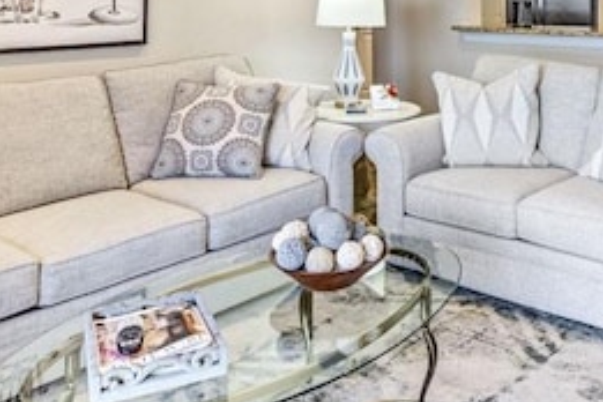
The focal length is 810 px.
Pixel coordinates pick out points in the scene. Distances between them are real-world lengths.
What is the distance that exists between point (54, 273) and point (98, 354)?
89 cm

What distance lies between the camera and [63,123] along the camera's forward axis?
350 cm

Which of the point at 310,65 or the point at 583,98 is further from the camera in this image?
the point at 310,65

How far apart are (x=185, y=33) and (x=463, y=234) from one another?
1858 millimetres

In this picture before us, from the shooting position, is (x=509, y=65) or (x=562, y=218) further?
(x=509, y=65)

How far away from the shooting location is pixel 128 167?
368 cm

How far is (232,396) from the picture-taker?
1.86 metres

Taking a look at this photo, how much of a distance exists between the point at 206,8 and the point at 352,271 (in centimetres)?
248

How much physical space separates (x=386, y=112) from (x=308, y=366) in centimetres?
240

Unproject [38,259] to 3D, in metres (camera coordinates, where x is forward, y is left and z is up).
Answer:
(2.81, 0.79, -0.17)

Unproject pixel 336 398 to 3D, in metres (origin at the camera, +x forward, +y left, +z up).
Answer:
(2.70, -0.13, -0.62)

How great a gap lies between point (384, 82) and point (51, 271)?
3975 millimetres

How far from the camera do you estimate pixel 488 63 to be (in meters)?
3.89

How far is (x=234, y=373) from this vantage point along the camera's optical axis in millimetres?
1960

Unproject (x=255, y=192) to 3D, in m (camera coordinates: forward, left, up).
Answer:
(3.36, 0.17, 0.04)

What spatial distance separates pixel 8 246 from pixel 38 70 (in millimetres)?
1165

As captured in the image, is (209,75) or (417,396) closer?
(417,396)

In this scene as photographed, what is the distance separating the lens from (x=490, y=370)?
277 cm

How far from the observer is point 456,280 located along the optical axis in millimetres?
2411

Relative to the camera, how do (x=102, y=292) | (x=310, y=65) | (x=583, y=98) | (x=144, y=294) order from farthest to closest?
1. (x=310, y=65)
2. (x=583, y=98)
3. (x=102, y=292)
4. (x=144, y=294)

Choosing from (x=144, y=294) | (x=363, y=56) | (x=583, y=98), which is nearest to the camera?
(x=144, y=294)

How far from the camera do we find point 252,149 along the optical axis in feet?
11.7

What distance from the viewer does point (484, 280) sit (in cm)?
324
